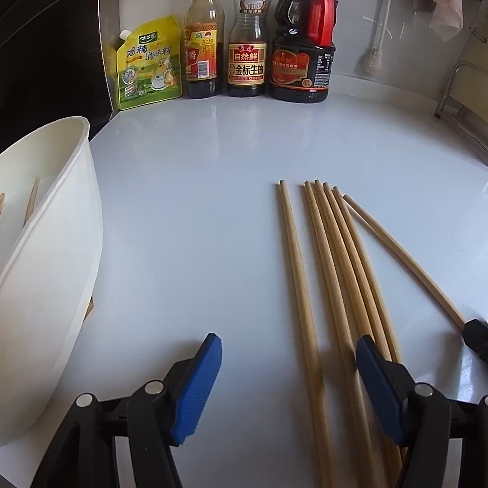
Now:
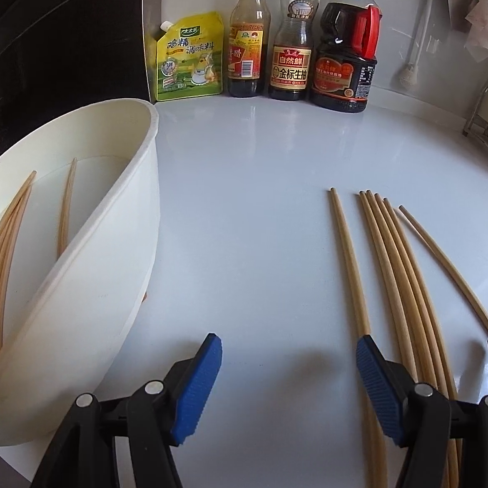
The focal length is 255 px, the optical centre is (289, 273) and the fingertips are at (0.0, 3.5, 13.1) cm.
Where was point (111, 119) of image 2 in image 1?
[63, 138]
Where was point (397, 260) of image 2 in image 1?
[342, 251]
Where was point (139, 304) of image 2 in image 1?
[83, 312]
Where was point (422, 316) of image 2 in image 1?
[368, 309]
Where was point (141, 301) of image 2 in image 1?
[86, 309]
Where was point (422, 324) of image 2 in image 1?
[368, 318]
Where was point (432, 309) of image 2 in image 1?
[381, 301]
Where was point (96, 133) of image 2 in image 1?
[53, 151]
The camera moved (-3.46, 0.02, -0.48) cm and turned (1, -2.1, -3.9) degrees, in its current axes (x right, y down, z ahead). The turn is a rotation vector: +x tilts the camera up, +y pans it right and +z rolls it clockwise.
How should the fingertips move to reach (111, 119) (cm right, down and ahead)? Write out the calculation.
In image 1: (63, 138)
Lens distortion: too large to triangulate
Depth by eye ≈ 15.0 cm
Right of the camera ≈ -15.3 cm
Down from the camera ≈ -13.3 cm
Offset = (right, down, depth) − fingertips = (-15.3, -13.3, 15.0) − (0.0, 3.5, 13.1) = (-15.3, -16.8, 1.9) cm
Would the fingertips close on that exact spot? no
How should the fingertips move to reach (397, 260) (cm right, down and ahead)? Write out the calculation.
In image 1: (342, 251)
Lens distortion: too large to triangulate
Depth by eye ≈ 16.5 cm
Right of the camera ≈ 7.5 cm
Down from the camera ≈ -0.9 cm
Offset = (right, down, depth) − fingertips = (7.5, -0.9, 16.5) − (0.0, 3.5, 13.1) = (7.5, -4.4, 3.4) cm
Would the fingertips close on that exact spot? no
